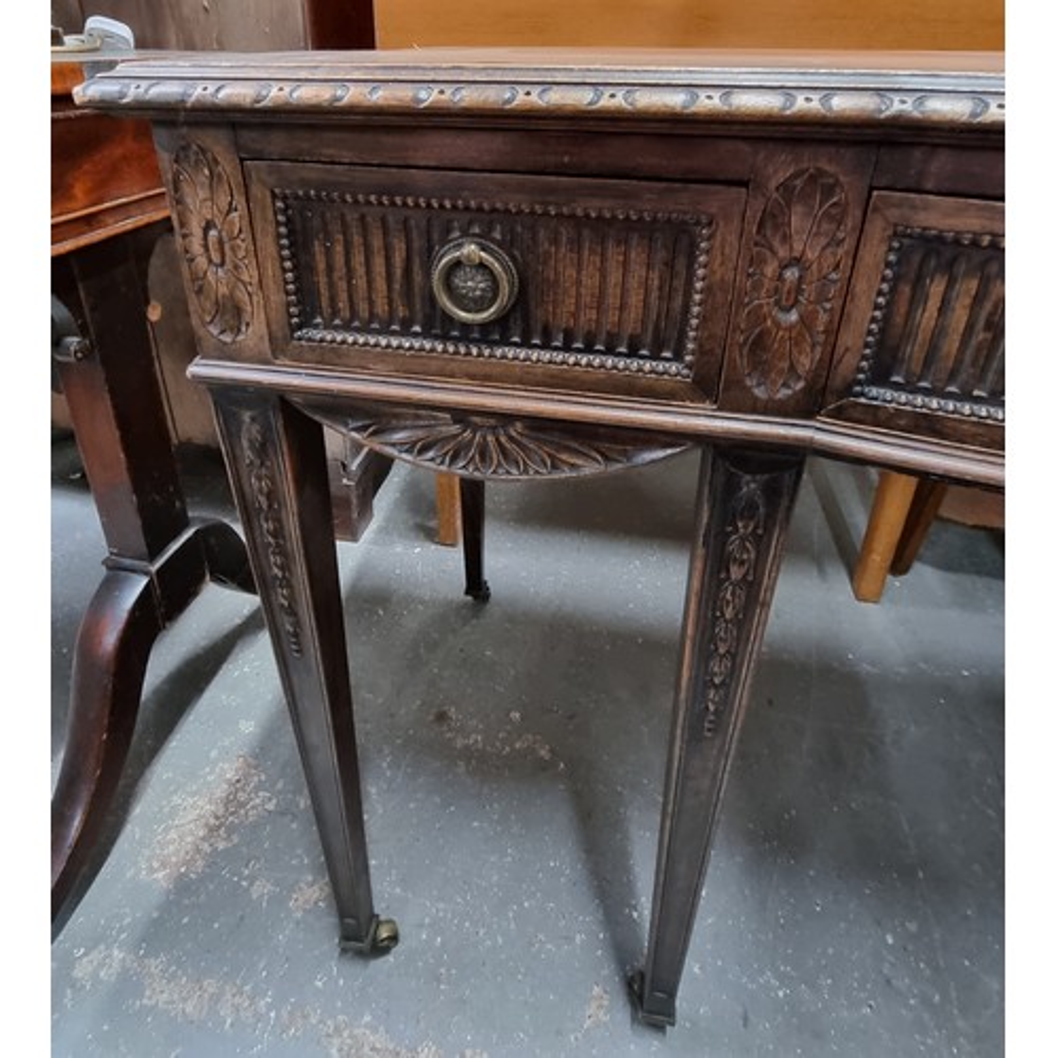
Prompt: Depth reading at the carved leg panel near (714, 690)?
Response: 1.00m

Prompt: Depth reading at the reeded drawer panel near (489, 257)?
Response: 0.83m

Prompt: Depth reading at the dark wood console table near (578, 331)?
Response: 0.85m

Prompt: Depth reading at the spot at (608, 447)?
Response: 0.90m

